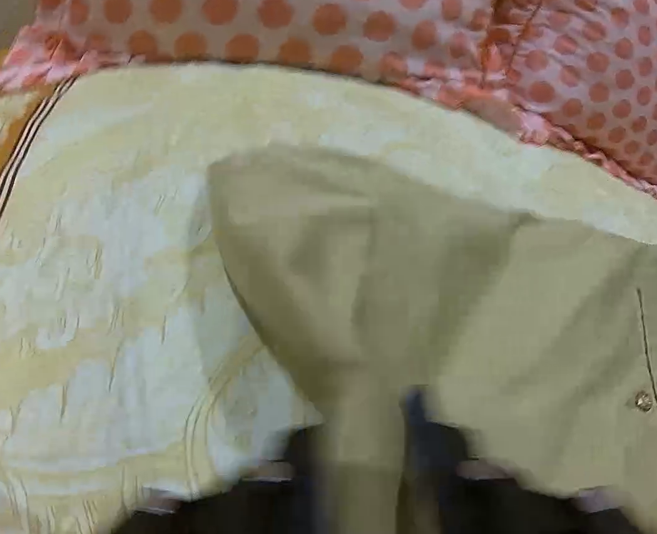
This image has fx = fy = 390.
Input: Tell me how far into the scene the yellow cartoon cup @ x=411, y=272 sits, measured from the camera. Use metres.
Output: not in view
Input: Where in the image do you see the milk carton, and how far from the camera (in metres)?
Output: not in view
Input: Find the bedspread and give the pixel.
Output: x=97, y=302
